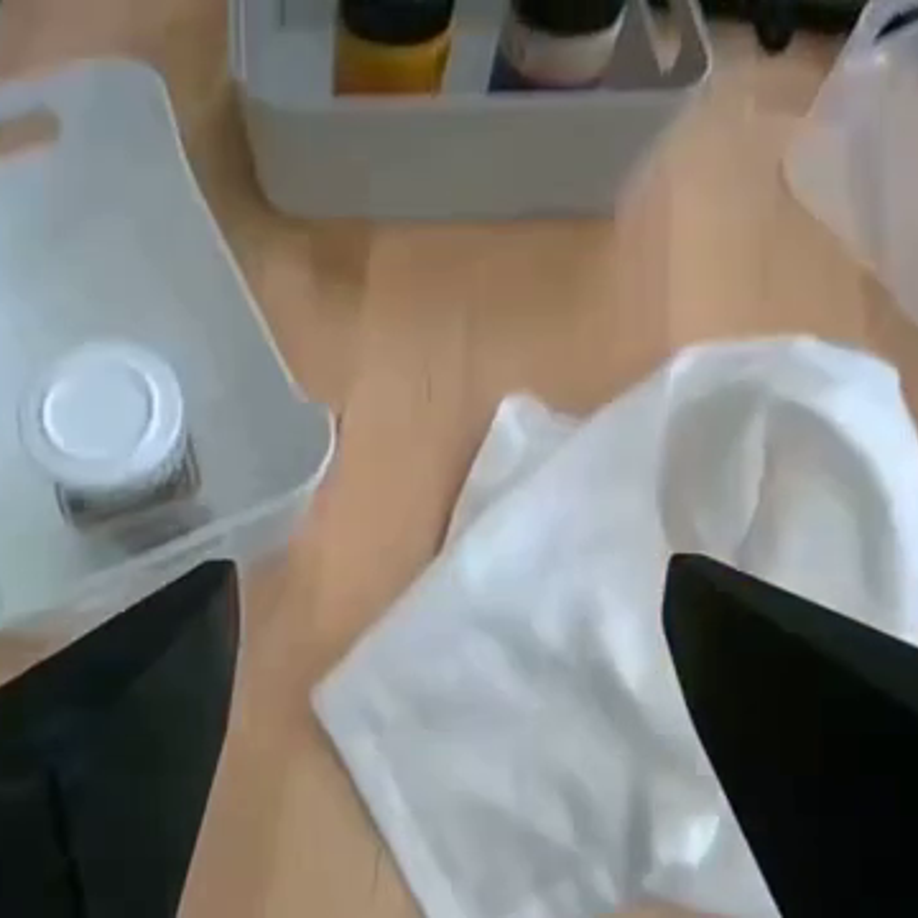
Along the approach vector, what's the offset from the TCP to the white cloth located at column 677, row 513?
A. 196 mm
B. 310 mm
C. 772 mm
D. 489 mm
A. 196 mm
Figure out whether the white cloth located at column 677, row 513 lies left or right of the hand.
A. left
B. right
B. right
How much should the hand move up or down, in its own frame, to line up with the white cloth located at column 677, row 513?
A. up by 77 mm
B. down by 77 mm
B. down by 77 mm
